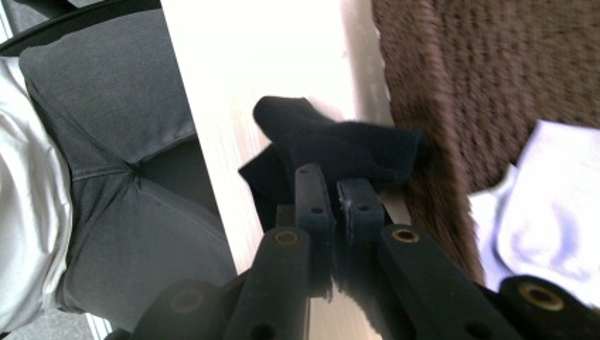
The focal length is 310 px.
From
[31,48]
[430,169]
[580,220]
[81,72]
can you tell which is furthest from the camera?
[31,48]

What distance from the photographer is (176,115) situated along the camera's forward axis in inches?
16.71

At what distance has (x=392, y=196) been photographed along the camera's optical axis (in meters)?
0.275

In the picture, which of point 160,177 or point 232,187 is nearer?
point 232,187

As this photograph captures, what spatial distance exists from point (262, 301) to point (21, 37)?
25.93 inches

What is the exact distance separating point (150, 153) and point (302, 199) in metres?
0.438

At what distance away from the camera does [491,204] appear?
0.252 meters

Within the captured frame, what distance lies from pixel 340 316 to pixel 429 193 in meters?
0.172

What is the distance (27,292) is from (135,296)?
4.78 inches

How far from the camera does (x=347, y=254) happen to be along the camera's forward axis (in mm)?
84

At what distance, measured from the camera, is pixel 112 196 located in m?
0.428

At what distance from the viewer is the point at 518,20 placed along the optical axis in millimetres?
243

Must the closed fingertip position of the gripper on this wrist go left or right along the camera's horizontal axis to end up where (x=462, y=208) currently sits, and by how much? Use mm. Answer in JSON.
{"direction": "right", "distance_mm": 72}

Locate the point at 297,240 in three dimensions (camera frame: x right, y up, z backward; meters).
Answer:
(0.000, -0.016, -0.071)

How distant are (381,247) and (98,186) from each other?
449mm

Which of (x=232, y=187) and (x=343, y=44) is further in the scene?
(x=232, y=187)

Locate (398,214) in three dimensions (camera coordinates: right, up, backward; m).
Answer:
(0.088, -0.040, -0.274)

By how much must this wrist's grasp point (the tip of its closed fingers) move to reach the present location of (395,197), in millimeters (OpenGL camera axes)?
(77, -18, -162)

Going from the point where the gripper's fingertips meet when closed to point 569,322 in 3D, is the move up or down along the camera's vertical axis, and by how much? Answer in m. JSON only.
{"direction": "down", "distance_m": 0.018}

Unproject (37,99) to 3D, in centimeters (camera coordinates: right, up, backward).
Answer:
(-33.4, 8.9, -39.0)

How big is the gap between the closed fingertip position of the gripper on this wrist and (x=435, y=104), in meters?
0.080

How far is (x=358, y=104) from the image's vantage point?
271 mm

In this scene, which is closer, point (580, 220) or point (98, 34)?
point (580, 220)

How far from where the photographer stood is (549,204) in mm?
243

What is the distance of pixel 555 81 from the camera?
244 millimetres

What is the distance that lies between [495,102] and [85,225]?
0.487 m

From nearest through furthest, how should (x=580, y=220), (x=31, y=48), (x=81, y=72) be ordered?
(x=580, y=220) < (x=81, y=72) < (x=31, y=48)
